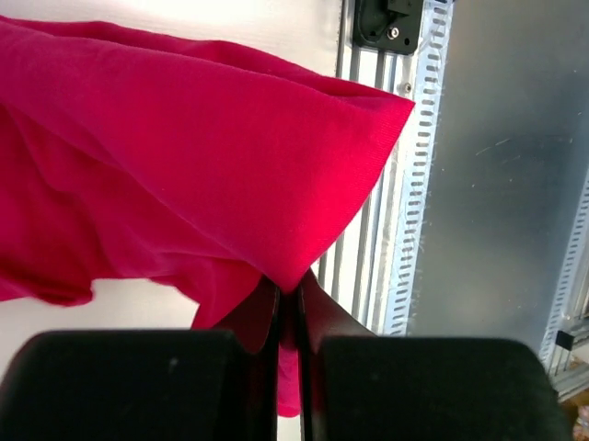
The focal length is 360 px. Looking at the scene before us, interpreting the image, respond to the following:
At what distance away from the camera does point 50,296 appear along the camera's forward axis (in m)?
0.254

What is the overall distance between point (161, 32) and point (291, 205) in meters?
0.214

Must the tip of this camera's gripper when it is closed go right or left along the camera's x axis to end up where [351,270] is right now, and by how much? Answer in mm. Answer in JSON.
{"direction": "right", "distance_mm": 64}

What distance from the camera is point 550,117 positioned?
19.00 inches

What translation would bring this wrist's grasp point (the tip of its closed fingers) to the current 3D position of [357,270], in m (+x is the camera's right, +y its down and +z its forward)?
(0.072, 0.035, 0.250)

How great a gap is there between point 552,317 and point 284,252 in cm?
70.8

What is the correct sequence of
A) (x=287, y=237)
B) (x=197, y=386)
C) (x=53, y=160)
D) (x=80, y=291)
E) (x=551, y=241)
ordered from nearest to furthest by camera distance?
1. (x=197, y=386)
2. (x=287, y=237)
3. (x=53, y=160)
4. (x=80, y=291)
5. (x=551, y=241)

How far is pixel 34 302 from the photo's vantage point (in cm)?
26.3

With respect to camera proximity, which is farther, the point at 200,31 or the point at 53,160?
the point at 200,31

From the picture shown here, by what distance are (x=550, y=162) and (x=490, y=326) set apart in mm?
257

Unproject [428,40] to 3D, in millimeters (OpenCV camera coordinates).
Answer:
(134, -183, 361)

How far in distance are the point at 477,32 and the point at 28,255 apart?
1.528 feet

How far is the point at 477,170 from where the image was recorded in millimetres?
443

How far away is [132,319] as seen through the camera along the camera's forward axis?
300 mm

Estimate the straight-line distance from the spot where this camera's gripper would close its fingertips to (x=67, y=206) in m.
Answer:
0.174

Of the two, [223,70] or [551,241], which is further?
[551,241]

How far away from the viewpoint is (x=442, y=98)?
38.9cm

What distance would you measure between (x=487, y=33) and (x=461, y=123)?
0.328ft

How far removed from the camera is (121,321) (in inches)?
11.66

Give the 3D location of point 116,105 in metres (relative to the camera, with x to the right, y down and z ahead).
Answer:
(-0.066, -0.043, 0.132)

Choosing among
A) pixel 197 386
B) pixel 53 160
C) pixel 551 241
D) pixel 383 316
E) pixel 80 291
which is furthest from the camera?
pixel 551 241

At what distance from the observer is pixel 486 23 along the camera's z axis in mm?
392

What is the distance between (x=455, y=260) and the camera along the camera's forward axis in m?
0.468

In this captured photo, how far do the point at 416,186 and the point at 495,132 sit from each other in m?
0.137

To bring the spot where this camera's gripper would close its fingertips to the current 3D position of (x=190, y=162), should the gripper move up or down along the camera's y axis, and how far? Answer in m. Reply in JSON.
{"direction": "up", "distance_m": 0.039}

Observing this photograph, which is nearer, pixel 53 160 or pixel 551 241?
pixel 53 160

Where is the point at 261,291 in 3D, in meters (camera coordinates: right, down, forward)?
(-0.010, 0.020, 0.105)
